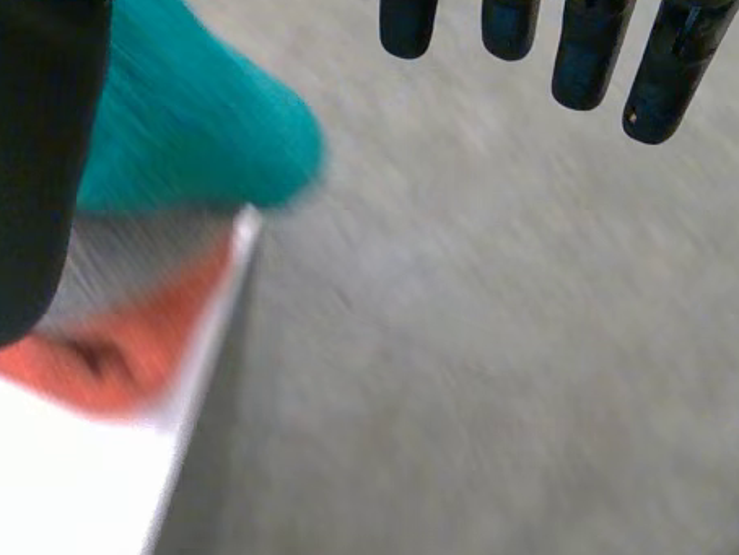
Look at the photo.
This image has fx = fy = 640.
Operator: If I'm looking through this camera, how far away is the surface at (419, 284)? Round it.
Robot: ~75 centimeters.
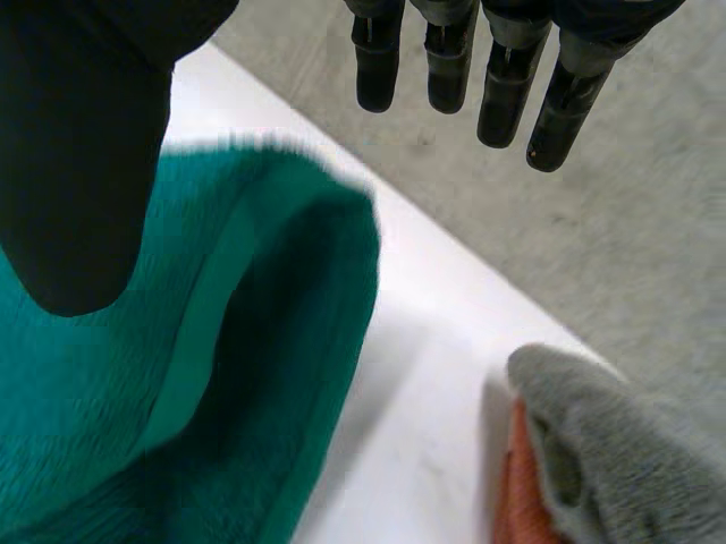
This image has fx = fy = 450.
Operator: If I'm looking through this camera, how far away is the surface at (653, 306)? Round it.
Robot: ~56 centimeters.
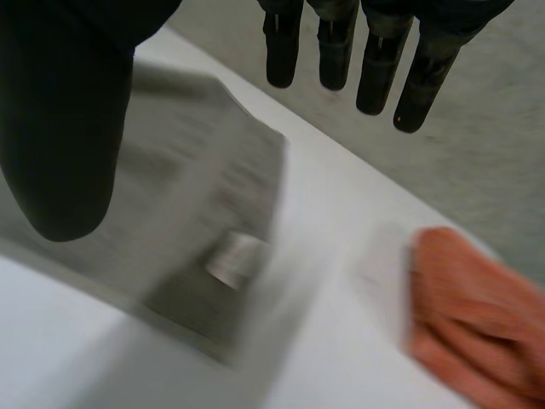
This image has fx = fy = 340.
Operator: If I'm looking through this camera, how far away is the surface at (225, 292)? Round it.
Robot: ~25 centimeters.
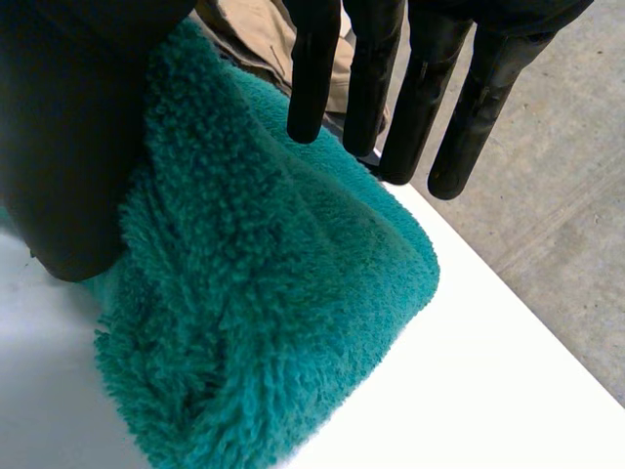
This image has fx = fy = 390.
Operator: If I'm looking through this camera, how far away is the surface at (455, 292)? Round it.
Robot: ~35 centimeters.
